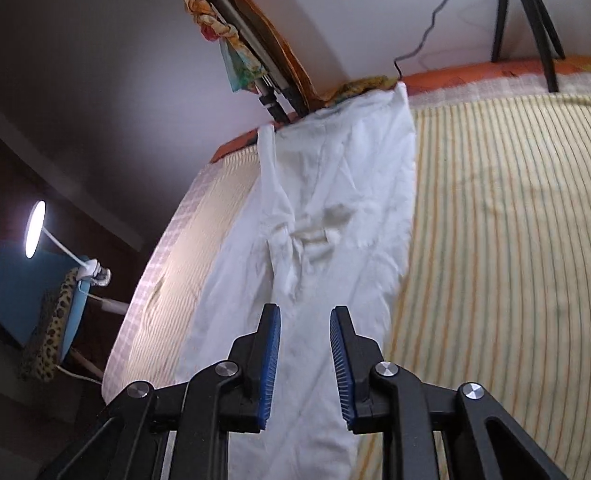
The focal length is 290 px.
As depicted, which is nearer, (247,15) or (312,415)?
(312,415)

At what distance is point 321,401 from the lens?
7.38 inches

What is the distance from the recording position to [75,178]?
1231 millimetres

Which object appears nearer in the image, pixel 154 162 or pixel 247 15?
pixel 247 15

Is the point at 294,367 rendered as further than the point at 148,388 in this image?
Yes

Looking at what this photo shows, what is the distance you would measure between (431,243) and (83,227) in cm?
173.7

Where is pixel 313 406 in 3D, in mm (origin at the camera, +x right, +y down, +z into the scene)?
(13, 123, 188)

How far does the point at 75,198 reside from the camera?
1.322 meters

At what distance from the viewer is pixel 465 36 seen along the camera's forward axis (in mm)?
288

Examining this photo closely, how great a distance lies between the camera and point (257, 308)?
10.58 inches

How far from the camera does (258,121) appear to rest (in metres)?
0.598

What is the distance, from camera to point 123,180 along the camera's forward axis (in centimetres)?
106.9

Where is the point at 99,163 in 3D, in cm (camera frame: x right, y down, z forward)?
(-83.6, -32.6, 99.5)

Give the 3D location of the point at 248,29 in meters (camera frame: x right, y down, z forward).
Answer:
(-0.074, -0.324, 0.356)

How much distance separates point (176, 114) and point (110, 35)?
0.283 m

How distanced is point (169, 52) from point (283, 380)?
24.28 inches

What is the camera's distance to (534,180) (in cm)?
18.1

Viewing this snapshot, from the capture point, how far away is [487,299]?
16.6 centimetres

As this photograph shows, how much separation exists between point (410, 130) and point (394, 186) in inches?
3.35

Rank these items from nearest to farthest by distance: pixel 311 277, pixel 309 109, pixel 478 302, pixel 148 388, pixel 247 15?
pixel 148 388
pixel 478 302
pixel 311 277
pixel 247 15
pixel 309 109

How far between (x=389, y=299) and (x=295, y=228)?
13.9cm

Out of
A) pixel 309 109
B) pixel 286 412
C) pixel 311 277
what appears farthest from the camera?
pixel 309 109

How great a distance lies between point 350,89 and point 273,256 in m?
0.338
